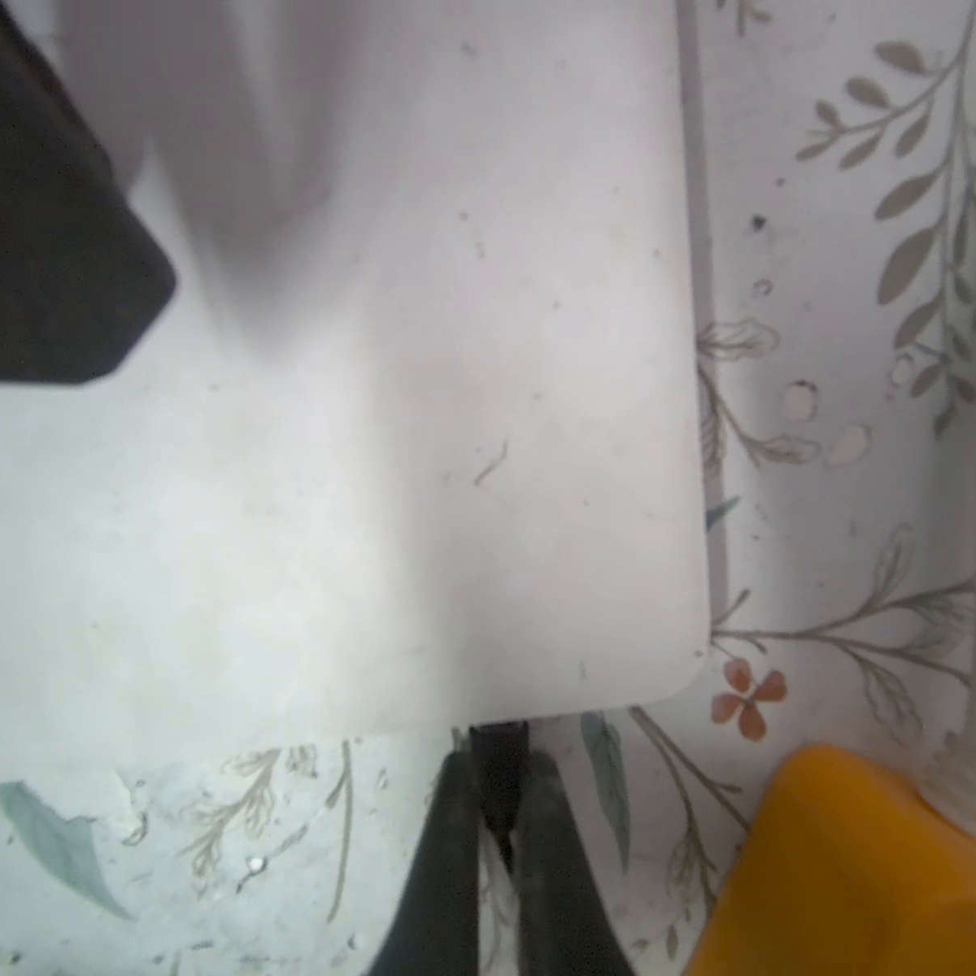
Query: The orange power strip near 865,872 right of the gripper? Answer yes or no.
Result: yes
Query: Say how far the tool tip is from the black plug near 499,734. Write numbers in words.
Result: one centimetre
